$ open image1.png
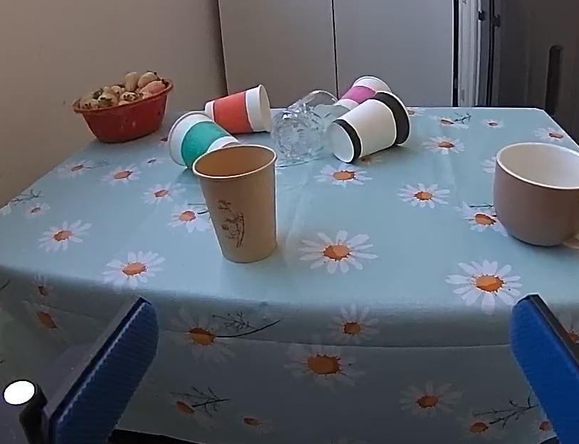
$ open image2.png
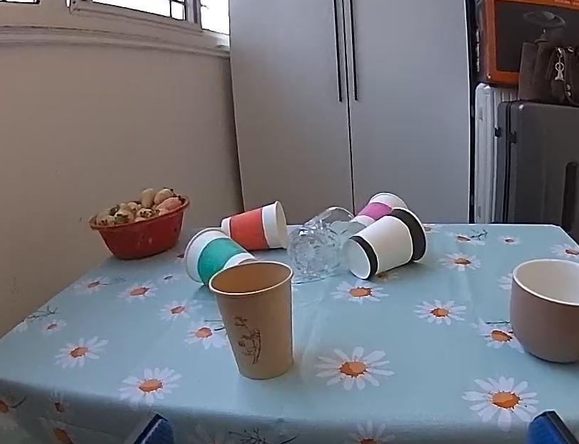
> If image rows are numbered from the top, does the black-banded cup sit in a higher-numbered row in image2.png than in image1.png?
yes
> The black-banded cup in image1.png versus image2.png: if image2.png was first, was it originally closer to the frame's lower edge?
yes
